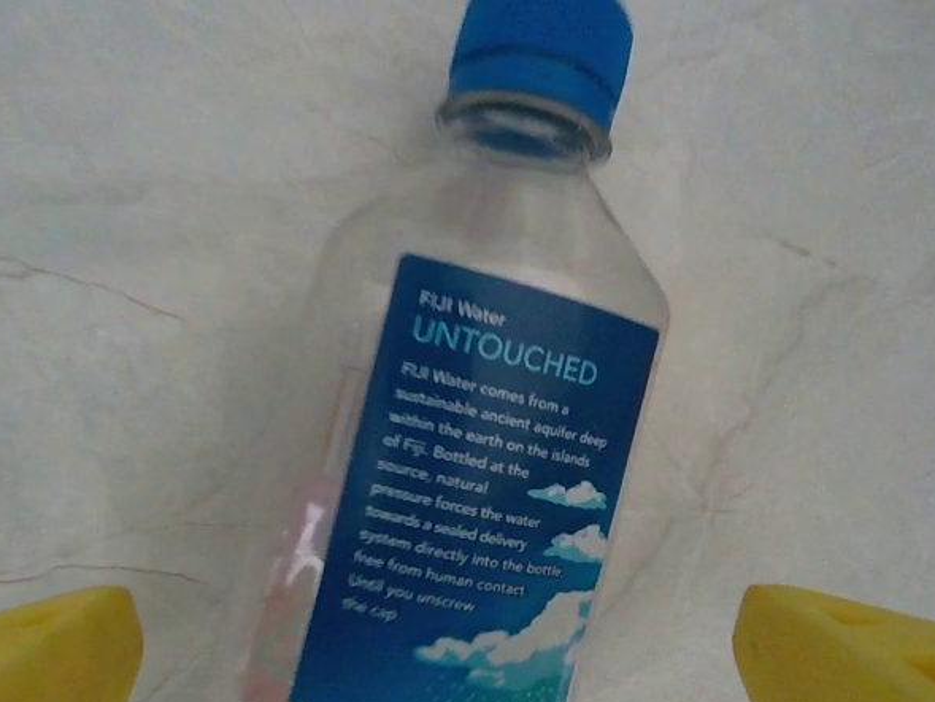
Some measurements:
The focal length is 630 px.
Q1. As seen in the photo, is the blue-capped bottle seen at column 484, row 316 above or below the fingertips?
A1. Above

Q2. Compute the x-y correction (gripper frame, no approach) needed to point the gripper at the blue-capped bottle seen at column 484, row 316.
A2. 0.6 centimeters to the right and 4.4 centimeters up

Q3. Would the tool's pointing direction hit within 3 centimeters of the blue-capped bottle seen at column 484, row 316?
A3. No

